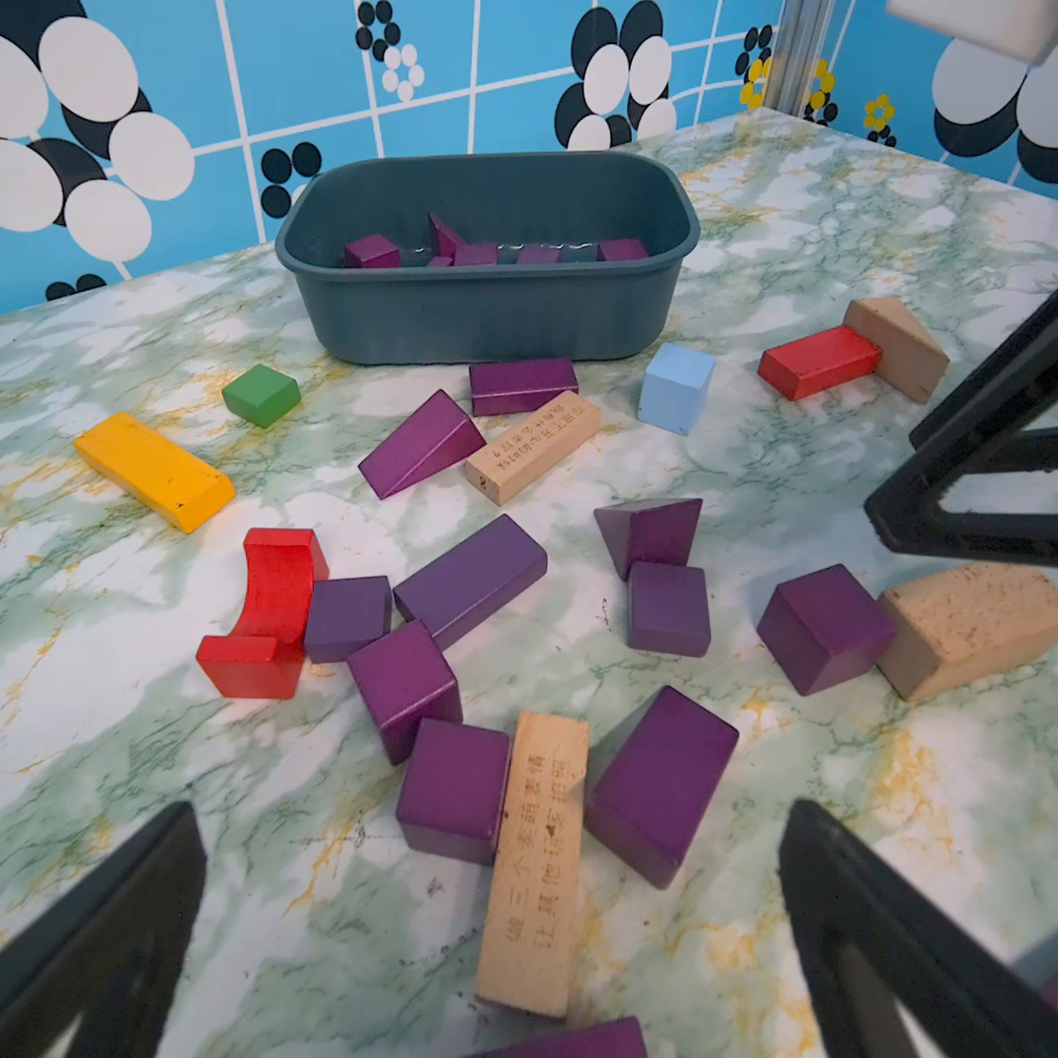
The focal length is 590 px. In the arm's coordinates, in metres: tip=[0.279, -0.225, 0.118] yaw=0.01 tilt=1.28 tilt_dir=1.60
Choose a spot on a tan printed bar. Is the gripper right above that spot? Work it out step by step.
Tan printed bar: pixel (532, 862)
Spot straight below the gripper: (492, 965)
Offset right in the picture ≈ 0.012 m
Offset up in the picture ≈ 0.024 m
Picture right, in the arm's axes = (cos(yaw), sin(yaw)) = (cos(0.01), sin(0.01)) = (1.000, 0.010)
Picture up, in the arm's axes = (-sin(yaw), cos(yaw)) = (-0.010, 1.000)
Move = offset right × picture right + offset up × picture up = 0.012 × (1.000, 0.010) + 0.024 × (-0.010, 1.000) = (0.012, 0.024) m
Target = tip + move = (0.279, -0.225) + (0.012, 0.024) = (0.291, -0.201) m
Length of the move = √(0.012² + 0.024²) = 0.027 m
Lined up (within 0.02 m)? 0.027 ≥ 0.02, so no
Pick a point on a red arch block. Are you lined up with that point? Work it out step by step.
Red arch block: pixel (271, 603)
Spot straight below the gripper: (492, 965)
Offset right in the picture ≈ -0.089 m
Offset up in the picture ≈ 0.115 m
Picture right, in the arm's axes = (cos(yaw), sin(yaw)) = (cos(0.01), sin(0.01)) = (1.000, 0.010)
Picture up, in the arm's axes = (-sin(yaw), cos(yaw)) = (-0.010, 1.000)
Move = offset right × picture right + offset up × picture up = -0.089 × (1.000, 0.010) + 0.115 × (-0.010, 1.000) = (-0.090, 0.114) m
Target = tip + move = (0.279, -0.225) + (-0.090, 0.114) = (0.189, -0.111) m
Length of the move = √((-0.090)² + 0.114²) = 0.145 m
Lined up (within 0.02 m)? 0.145 ≥ 0.02, so no
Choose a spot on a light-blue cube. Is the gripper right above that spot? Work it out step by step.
Light-blue cube: pixel (676, 388)
Spot straight below the gripper: (492, 965)
Offset right in the picture ≈ 0.098 m
Offset up in the picture ≈ 0.222 m
Picture right, in the arm's axes = (cos(yaw), sin(yaw)) = (cos(0.01), sin(0.01)) = (1.000, 0.010)
Picture up, in the arm's axes = (-sin(yaw), cos(yaw)) = (-0.010, 1.000)
Move = offset right × picture right + offset up × picture up = 0.098 × (1.000, 0.010) + 0.222 × (-0.010, 1.000) = (0.096, 0.223) m
Target = tip + move = (0.279, -0.225) + (0.096, 0.223) = (0.375, -0.002) m
Length of the move = √(0.096² + 0.223²) = 0.243 m
Lined up (within 0.02 m)? 0.243 ≥ 0.02, so no
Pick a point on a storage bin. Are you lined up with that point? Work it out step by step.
Storage bin: pixel (483, 313)
Spot straight below the gripper: (492, 965)
Offset right in the picture ≈ 0.001 m
Offset up in the picture ≈ 0.268 m
Picture right, in the arm's axes = (cos(yaw), sin(yaw)) = (cos(0.01), sin(0.01)) = (1.000, 0.010)
Picture up, in the arm's axes = (-sin(yaw), cos(yaw)) = (-0.010, 1.000)
Move = offset right × picture right + offset up × picture up = 0.001 × (1.000, 0.010) + 0.268 × (-0.010, 1.000) = (-0.002, 0.268) m
Target = tip + move = (0.279, -0.225) + (-0.002, 0.268) = (0.277, 0.043) m
Length of the move = √((-0.002)² + 0.268²) = 0.268 m
Lined up (within 0.02 m)? 0.268 ≥ 0.02, so no
